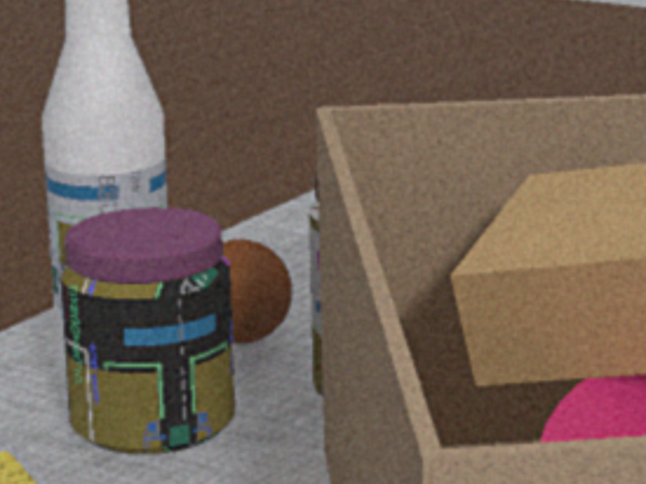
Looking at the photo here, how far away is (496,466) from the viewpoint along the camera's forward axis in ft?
1.90

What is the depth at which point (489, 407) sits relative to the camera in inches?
38.68

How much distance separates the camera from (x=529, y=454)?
1.896ft

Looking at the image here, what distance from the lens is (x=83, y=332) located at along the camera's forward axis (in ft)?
3.21

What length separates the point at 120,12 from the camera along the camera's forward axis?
3.376 ft

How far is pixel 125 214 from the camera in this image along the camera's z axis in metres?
1.02

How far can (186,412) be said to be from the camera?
0.99 m

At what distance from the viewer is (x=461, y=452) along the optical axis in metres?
0.58

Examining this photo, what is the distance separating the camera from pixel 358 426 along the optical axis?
78.8cm

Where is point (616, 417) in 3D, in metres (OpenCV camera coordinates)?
(0.110, 0.066, 0.775)

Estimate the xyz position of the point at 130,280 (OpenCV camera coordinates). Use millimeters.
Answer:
(-88, 18, 964)
